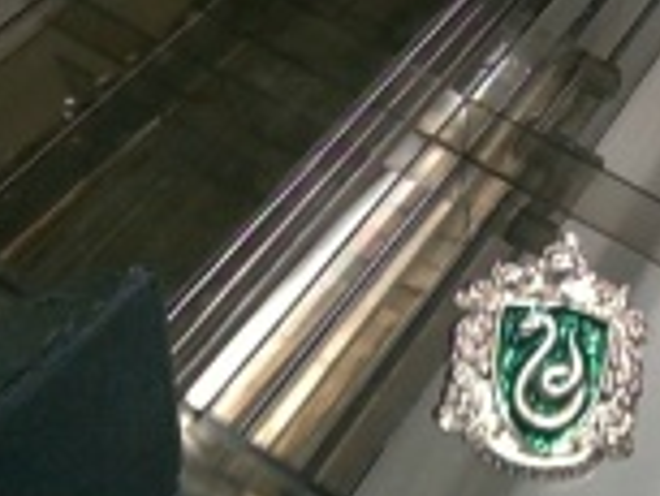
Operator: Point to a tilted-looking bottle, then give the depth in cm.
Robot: I can't see the tilted-looking bottle here.
Operator: Estimate depth: the spot at (235,286). A rough figure will do.
Robot: It's roughly 13 centimeters from the lens.
Operator: Give a pixel on a crest-shaped pin badge, and its distance along the optical axis in cm.
Robot: (541,381), 15 centimeters
Operator: how far away is the spot at (321,161) from the camera in this shot
A rough figure will do.
Robot: I'd estimate 14 centimeters.
